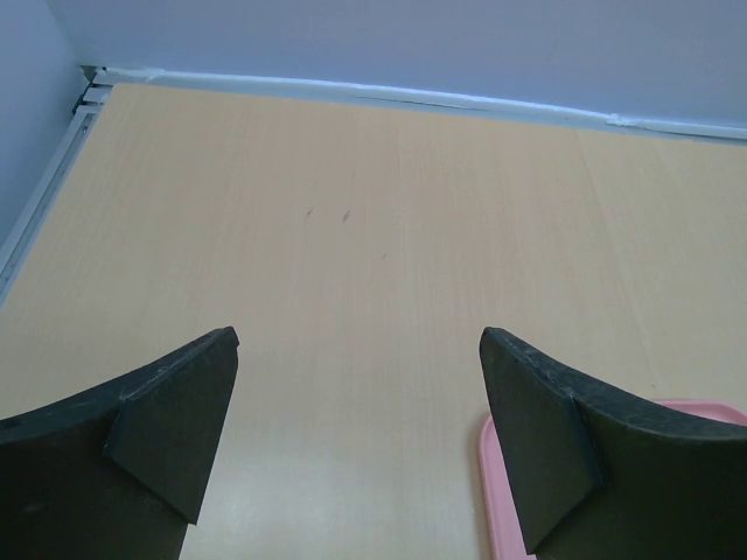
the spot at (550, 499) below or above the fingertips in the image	below
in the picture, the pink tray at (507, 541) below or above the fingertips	below
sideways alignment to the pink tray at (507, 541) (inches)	right by 3.5
